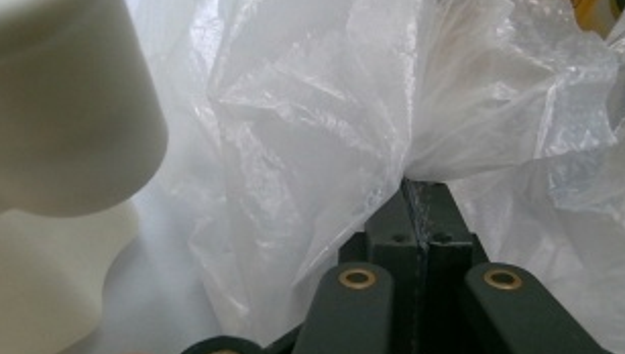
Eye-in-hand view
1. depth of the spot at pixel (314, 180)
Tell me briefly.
The distance from the camera to the spot at pixel (314, 180) is 4 inches.
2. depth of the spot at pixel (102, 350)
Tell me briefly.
The distance from the camera to the spot at pixel (102, 350) is 4 inches.
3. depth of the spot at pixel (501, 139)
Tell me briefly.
The distance from the camera to the spot at pixel (501, 139) is 4 inches.
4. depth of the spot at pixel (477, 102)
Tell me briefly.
The distance from the camera to the spot at pixel (477, 102) is 4 inches.
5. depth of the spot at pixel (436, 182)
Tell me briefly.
The distance from the camera to the spot at pixel (436, 182) is 4 inches.
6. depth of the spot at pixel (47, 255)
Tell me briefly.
The distance from the camera to the spot at pixel (47, 255) is 3 inches.
